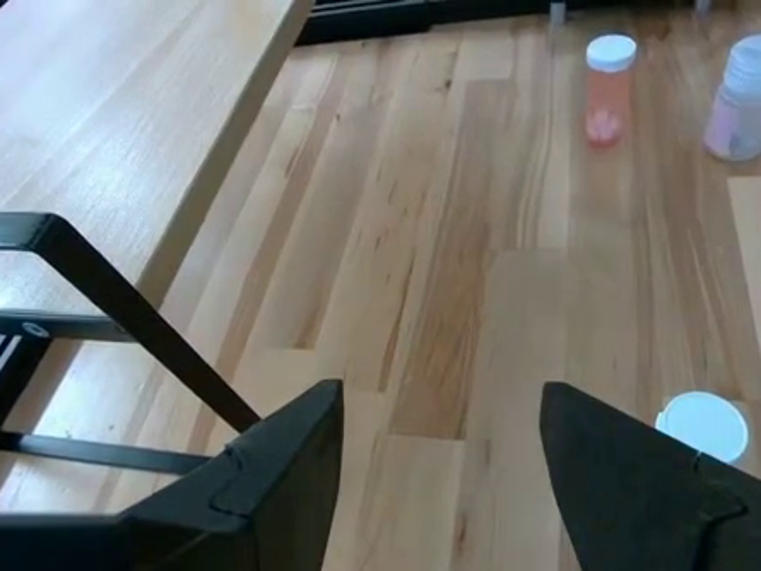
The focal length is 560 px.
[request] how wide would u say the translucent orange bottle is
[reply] 2.5 centimeters
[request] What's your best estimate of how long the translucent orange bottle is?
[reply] 6.5 centimeters
